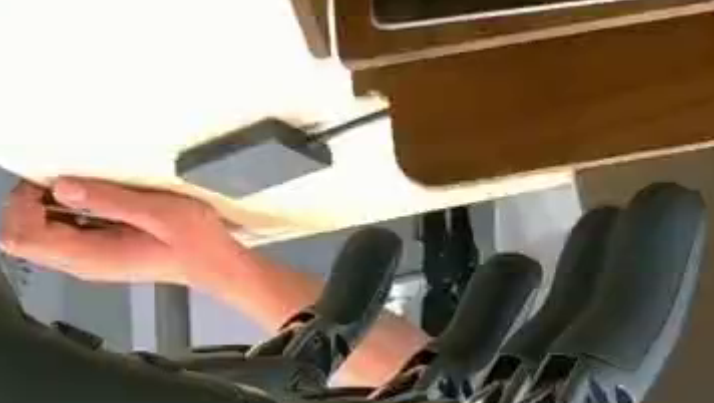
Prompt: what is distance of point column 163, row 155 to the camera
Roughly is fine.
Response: 49cm.

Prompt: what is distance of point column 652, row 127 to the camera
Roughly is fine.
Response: 18cm.

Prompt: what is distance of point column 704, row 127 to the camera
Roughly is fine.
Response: 18cm.

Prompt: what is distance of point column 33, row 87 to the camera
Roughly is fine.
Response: 42cm.

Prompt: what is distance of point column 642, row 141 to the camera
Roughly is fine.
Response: 18cm.

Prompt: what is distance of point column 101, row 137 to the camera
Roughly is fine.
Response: 47cm.

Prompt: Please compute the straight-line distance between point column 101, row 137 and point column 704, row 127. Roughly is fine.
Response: 35cm.

